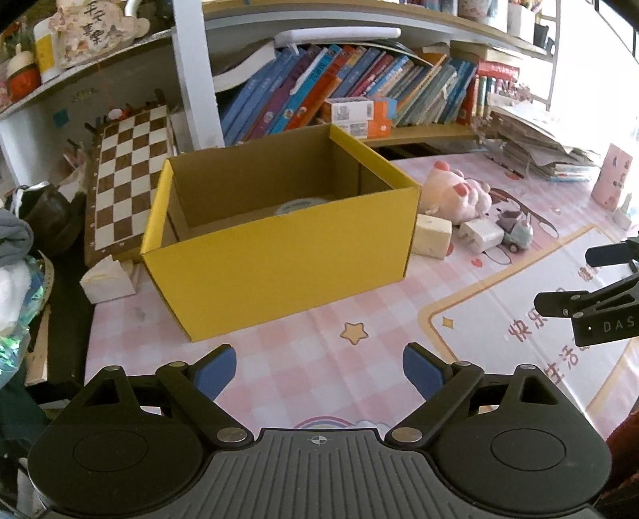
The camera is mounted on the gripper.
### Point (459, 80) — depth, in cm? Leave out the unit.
57.4

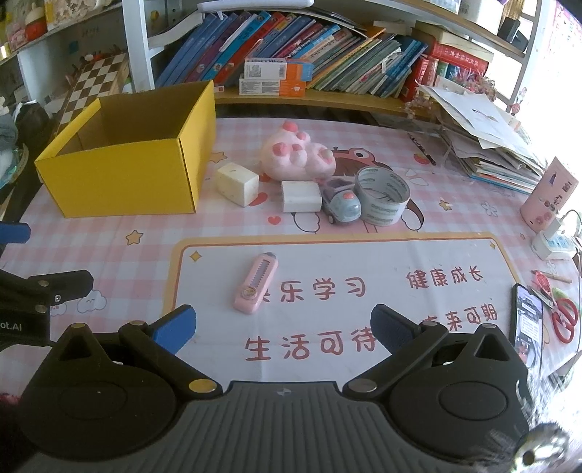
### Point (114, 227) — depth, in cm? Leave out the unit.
33.2

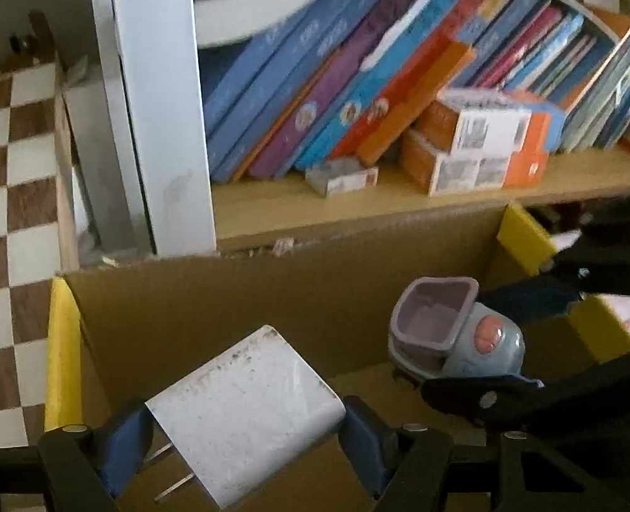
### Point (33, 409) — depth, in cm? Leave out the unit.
18.0

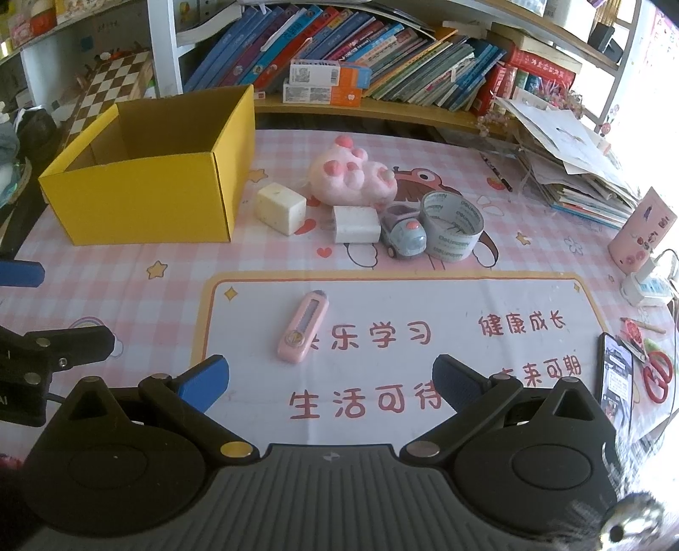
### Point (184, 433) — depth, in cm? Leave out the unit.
6.2

